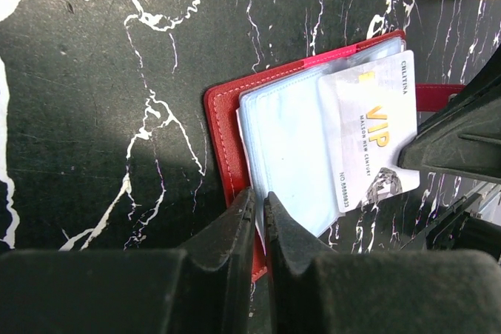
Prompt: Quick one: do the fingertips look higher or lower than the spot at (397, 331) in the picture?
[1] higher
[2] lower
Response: [1] higher

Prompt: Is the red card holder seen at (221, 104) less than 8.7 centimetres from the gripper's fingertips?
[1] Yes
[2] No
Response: [1] Yes

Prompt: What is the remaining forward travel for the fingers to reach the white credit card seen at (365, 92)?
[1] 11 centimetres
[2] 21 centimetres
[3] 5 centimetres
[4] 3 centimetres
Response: [3] 5 centimetres

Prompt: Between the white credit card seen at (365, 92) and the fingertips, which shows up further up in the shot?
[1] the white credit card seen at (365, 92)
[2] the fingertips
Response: [1] the white credit card seen at (365, 92)

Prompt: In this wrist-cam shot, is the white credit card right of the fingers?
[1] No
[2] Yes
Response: [2] Yes

